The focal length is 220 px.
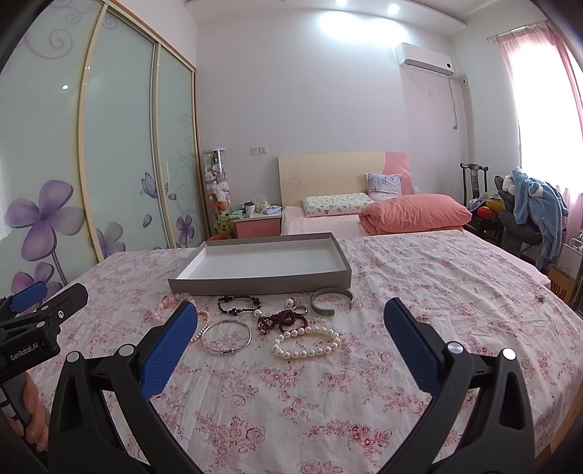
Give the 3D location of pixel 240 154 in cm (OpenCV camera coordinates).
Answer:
(-54.6, -88.2, 225.9)

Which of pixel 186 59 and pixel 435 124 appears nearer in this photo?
pixel 186 59

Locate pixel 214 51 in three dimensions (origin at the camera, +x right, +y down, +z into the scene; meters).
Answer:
(-0.900, -2.171, 1.844)

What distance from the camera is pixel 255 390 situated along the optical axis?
0.186 metres

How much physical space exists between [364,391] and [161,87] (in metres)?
2.161

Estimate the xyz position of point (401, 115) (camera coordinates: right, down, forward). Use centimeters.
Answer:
(128.5, -141.2, 211.3)

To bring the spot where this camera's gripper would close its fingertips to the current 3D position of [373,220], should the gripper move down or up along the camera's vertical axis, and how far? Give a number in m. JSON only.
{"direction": "up", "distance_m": 0.143}

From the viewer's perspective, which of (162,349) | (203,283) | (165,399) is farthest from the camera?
(203,283)

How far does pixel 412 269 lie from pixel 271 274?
0.277m

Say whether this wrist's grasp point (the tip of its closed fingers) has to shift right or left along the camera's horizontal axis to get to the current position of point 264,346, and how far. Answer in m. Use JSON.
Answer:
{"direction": "left", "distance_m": 0.034}

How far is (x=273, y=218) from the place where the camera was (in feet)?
6.919

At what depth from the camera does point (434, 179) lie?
2.341m

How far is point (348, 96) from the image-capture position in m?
2.066

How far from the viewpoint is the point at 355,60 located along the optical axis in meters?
1.915

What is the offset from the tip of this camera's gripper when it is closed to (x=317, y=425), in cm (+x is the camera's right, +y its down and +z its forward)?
(2.2, 12.8, 1.5)

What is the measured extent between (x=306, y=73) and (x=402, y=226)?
195.4cm

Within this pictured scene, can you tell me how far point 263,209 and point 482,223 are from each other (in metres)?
2.292

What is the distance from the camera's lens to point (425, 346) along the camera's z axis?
6.5 centimetres

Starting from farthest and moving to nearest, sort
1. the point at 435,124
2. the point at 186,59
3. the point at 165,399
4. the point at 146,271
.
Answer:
the point at 435,124, the point at 186,59, the point at 146,271, the point at 165,399

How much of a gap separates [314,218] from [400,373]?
5.740ft

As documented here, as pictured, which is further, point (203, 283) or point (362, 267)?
point (362, 267)

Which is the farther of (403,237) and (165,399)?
(403,237)

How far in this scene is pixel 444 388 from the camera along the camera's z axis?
0.042 meters

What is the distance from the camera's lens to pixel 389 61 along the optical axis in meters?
1.892

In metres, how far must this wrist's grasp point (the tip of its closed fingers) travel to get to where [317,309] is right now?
0.190

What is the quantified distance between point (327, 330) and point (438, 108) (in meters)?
3.105

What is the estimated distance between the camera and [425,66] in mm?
1789
